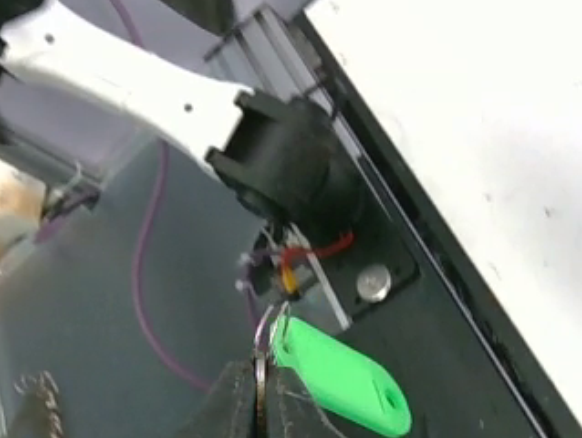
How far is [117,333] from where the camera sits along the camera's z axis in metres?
0.74

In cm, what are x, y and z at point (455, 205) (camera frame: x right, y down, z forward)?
(13.0, -1.0, 57.6)

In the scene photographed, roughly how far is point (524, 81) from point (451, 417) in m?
0.27

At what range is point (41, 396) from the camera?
2.479ft

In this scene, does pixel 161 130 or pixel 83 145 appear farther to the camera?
pixel 83 145

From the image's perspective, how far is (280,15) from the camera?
82.9 centimetres

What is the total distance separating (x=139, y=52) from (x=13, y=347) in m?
0.45

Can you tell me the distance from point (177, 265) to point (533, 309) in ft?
1.19

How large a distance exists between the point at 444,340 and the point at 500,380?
0.05 metres

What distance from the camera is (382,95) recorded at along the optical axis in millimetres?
666

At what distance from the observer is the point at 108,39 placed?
0.55 m

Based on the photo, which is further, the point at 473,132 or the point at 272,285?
the point at 272,285

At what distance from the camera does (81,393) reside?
2.412 ft

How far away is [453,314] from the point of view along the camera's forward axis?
0.54 metres

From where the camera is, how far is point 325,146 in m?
0.53

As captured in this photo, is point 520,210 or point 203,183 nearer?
point 520,210

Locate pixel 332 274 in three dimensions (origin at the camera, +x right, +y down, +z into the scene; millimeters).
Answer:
(35, 48, 608)

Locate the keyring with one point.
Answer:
(272, 325)
